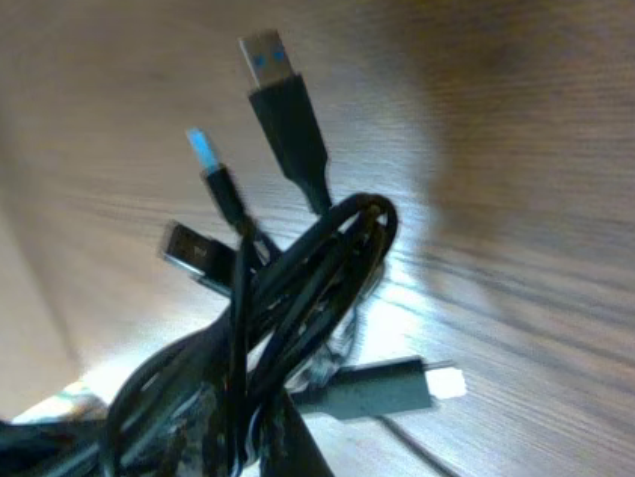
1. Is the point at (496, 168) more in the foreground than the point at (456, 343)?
yep
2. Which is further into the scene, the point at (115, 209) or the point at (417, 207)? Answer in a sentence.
The point at (115, 209) sits farther back.
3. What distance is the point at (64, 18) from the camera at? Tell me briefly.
Close to 29.0 centimetres.
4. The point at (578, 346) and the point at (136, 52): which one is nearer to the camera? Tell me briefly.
the point at (578, 346)
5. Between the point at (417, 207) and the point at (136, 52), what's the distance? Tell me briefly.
Best guess: 17.3 centimetres.
